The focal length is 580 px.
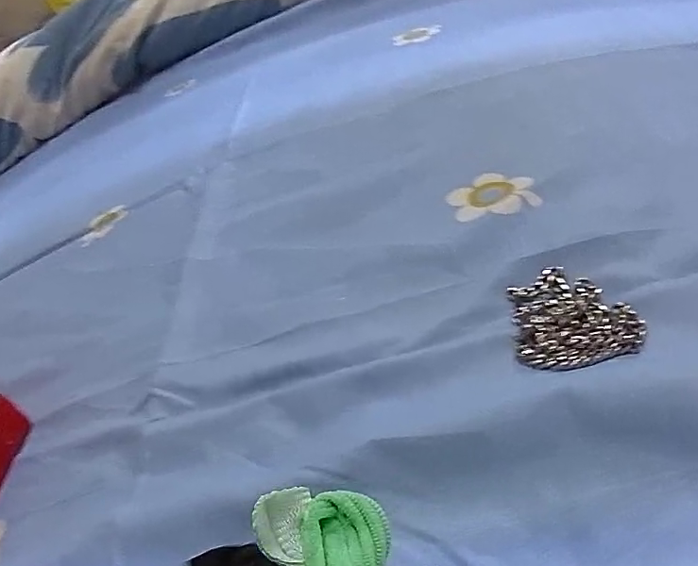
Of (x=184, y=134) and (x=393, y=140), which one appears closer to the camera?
(x=393, y=140)

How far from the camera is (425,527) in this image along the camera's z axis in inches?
6.82

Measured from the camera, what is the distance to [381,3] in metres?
0.675

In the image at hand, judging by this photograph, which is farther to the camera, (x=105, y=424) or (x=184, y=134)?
(x=184, y=134)

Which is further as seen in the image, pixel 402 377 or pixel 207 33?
pixel 207 33

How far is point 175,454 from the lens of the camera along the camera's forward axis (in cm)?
24.4

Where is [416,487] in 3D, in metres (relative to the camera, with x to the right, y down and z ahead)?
(0.023, 0.068, 0.185)

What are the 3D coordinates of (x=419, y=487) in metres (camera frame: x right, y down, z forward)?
(0.024, 0.067, 0.184)

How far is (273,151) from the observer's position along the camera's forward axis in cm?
43.8

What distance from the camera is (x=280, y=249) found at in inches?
13.06

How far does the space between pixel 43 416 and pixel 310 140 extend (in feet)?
0.879

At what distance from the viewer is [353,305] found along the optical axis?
0.905 ft

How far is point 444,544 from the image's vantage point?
167mm

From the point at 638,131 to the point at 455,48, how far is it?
222 mm

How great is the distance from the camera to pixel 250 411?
24.7 centimetres

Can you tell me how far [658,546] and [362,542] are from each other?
0.094 m

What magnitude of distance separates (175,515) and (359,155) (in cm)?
25.9
